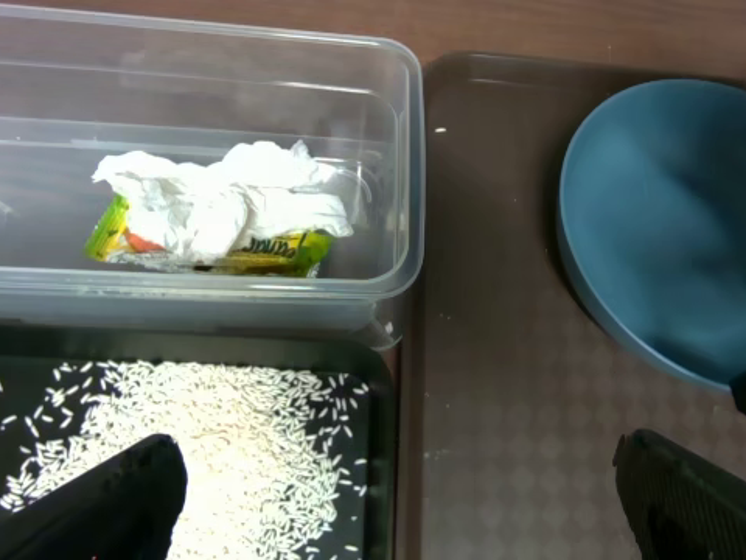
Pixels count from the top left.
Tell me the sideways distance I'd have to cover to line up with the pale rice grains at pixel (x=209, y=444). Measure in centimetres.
9.9 left
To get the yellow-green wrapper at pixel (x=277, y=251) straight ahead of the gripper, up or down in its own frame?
down
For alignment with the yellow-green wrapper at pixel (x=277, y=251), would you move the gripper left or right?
left
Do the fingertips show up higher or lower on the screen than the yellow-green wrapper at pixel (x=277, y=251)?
Lower.
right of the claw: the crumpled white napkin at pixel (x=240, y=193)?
Nope.
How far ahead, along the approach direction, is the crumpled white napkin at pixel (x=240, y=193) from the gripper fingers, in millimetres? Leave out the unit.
189
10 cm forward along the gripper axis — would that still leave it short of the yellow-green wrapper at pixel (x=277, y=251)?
Yep.
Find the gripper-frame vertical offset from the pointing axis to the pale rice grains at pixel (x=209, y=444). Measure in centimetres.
12.3 down
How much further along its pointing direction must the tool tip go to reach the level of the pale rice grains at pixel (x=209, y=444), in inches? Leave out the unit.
5.1
